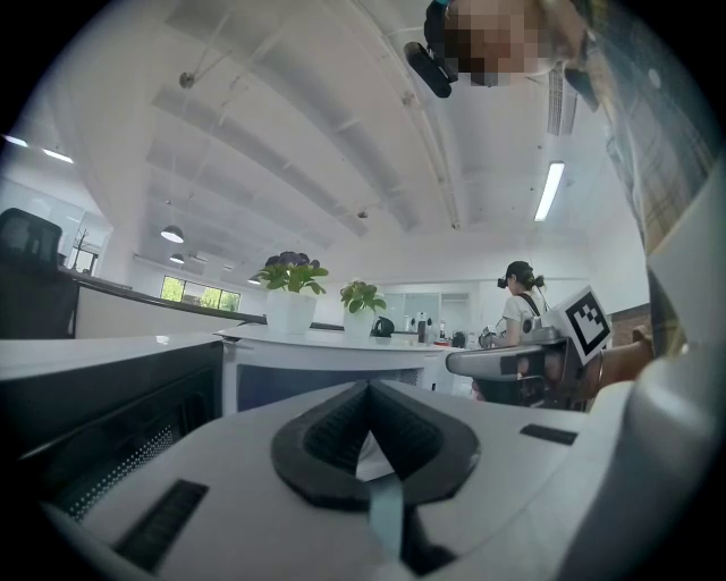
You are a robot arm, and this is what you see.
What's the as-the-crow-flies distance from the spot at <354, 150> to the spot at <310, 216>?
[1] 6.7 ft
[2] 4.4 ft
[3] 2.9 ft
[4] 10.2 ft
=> 1
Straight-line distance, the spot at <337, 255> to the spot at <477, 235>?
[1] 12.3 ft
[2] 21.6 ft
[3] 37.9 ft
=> 1
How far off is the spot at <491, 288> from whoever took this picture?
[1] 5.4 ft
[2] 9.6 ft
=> 2
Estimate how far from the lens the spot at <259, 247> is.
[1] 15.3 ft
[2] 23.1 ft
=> 1
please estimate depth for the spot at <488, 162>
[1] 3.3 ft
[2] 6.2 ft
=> 2
